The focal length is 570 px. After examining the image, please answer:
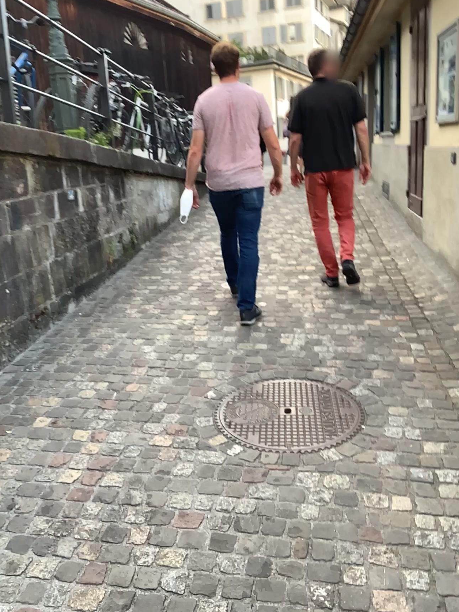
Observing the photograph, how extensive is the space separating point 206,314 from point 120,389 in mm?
1217

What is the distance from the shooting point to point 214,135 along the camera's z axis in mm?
3767

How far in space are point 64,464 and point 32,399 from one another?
2.32 feet

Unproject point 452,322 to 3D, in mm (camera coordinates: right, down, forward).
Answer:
(1474, 106, 3802)

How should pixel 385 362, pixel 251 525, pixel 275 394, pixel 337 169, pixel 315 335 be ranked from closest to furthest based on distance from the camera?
pixel 251 525
pixel 275 394
pixel 385 362
pixel 315 335
pixel 337 169

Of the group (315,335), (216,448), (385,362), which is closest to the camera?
(216,448)

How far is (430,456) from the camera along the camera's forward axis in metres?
2.43

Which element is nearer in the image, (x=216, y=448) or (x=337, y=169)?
(x=216, y=448)

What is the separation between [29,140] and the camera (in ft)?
12.3

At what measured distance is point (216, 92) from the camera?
3.79 m

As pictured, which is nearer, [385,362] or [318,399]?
[318,399]

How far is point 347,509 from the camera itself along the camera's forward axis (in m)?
2.16

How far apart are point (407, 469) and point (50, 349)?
240 centimetres

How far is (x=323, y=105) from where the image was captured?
13.9 ft

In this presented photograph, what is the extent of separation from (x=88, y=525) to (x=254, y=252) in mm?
2397

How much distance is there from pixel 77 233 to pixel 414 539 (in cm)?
359

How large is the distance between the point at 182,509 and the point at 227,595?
457mm

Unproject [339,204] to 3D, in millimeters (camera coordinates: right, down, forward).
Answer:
(861, -793, 4447)

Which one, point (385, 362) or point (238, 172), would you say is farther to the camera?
point (238, 172)

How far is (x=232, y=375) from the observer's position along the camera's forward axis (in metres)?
3.27

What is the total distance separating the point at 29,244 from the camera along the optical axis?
12.6 feet

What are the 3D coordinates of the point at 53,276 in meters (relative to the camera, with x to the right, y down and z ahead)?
(-1.30, -0.22, 4.21)

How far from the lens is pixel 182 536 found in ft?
6.79
